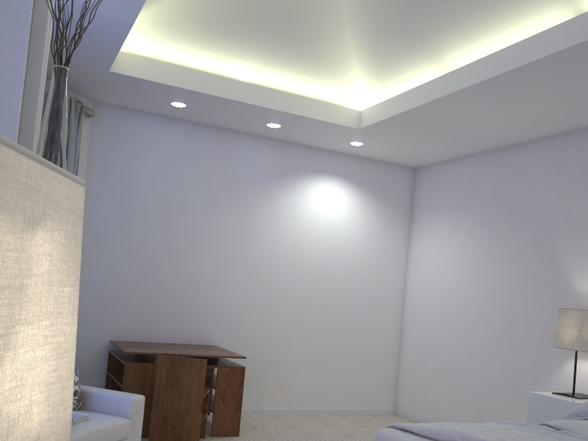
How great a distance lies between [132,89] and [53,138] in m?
3.66

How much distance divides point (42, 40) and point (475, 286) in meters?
4.61

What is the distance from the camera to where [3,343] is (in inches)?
17.7

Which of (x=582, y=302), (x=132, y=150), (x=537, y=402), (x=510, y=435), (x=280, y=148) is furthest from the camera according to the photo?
(x=280, y=148)

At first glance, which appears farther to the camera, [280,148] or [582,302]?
[280,148]

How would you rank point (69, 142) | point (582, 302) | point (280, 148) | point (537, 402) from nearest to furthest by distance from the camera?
point (537, 402)
point (582, 302)
point (69, 142)
point (280, 148)

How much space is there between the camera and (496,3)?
3.57 m

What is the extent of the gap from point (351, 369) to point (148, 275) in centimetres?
217

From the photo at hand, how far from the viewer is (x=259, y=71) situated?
4.73m

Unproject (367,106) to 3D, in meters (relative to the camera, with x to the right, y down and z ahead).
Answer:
(0.62, -0.95, 5.18)

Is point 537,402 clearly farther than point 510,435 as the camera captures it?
Yes

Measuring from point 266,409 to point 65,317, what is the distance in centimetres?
509

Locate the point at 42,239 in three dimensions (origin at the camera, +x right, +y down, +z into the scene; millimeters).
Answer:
(-213, 16, 517)

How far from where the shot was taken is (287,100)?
4.78 meters

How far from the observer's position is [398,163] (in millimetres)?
6144

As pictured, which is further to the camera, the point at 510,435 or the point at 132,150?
the point at 132,150

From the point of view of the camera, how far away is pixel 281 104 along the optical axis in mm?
4757

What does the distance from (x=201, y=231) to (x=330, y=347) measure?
5.48 ft

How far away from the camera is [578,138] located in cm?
451

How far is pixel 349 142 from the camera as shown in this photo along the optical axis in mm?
5489

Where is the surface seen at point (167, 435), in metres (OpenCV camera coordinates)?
(-0.86, 1.45, 4.02)

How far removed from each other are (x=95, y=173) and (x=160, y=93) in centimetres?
89

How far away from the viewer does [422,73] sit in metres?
4.43
